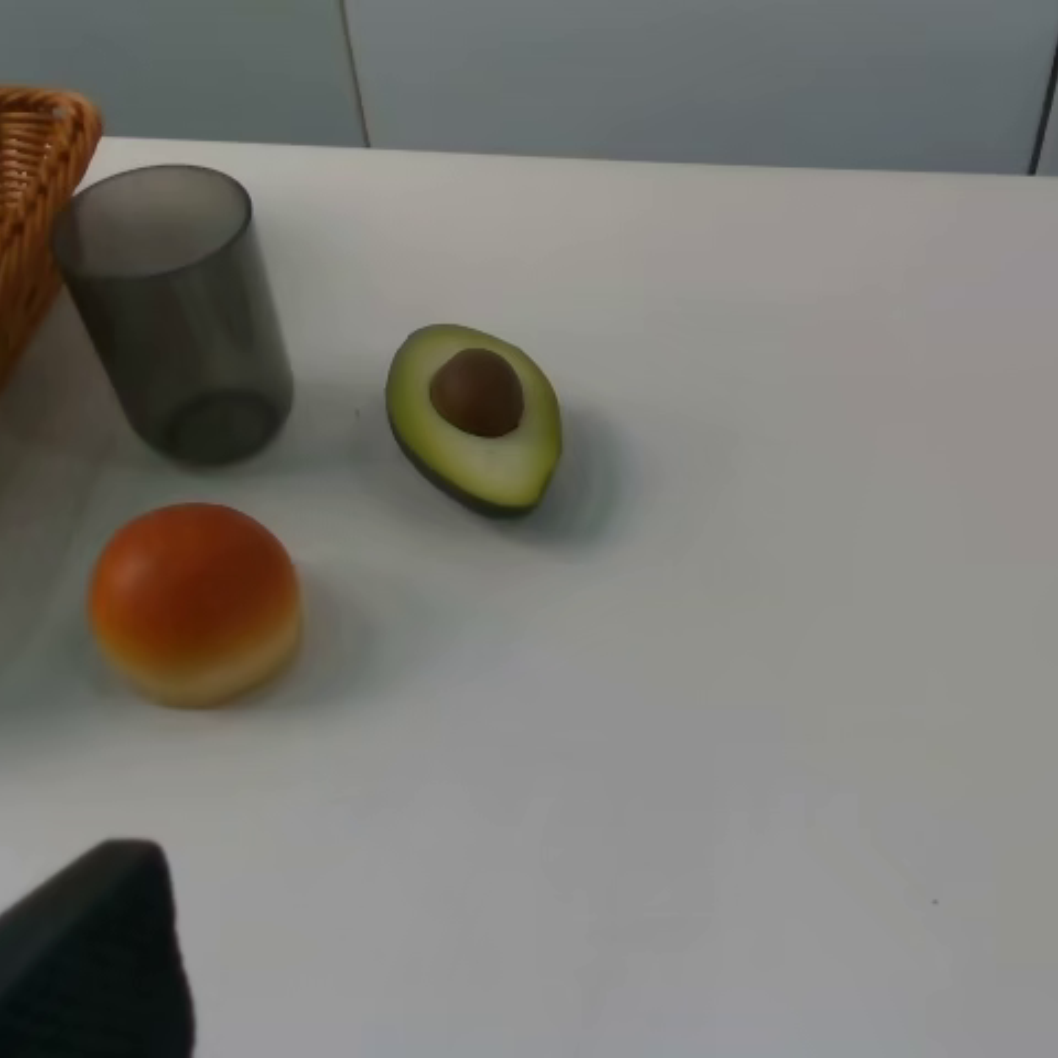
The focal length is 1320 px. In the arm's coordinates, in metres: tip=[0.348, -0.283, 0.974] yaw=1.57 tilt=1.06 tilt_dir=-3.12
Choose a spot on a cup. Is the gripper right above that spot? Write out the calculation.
Cup: at (177, 309)
Going straight down, the gripper lands: below the picture
Error right in the picture ≈ -0.132 m
Error up in the picture ≈ 0.222 m
Picture right, in the arm's axes = (cos(yaw), sin(yaw)) = (cos(1.57), sin(1.57)) = (0.001, 1.000)
Picture up, in the arm's axes = (-sin(yaw), cos(yaw)) = (-1.000, 0.001)
Move = error right * picture right + error up * picture up = -0.132 * (0.001, 1.000) + 0.222 * (-1.000, 0.001) = (-0.222, -0.132) m
New position = tip + move = (0.348, -0.283) + (-0.222, -0.132) = (0.126, -0.415) m
Length of the move = sqrt((-0.222)^2 + (-0.132)^2) = 0.258 m
Lined up (within 0.02 m)? 0.258 >= 0.02, so no
